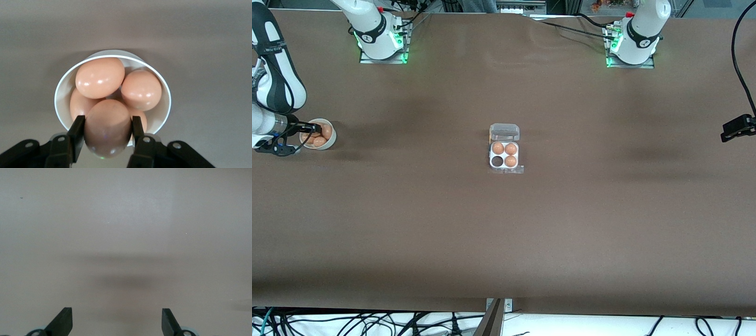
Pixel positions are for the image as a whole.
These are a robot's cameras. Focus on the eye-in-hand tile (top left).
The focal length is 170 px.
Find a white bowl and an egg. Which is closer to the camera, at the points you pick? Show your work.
White bowl: at (65, 97), depth: about 18.5 cm
Egg: at (107, 126), depth: about 13.3 cm
Compare the depths: 13.3 < 18.5
Answer: egg
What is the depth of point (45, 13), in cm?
17.6
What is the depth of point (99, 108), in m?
0.149
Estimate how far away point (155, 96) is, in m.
0.165
